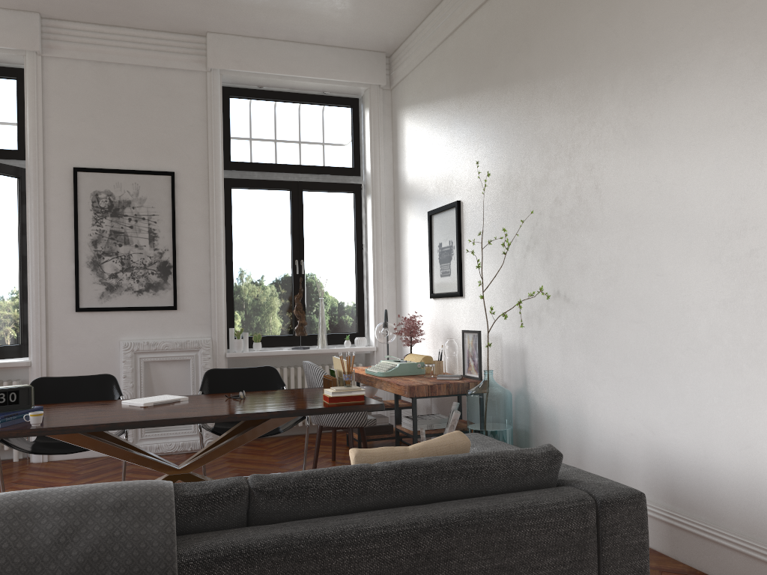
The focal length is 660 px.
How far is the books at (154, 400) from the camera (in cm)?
409.0
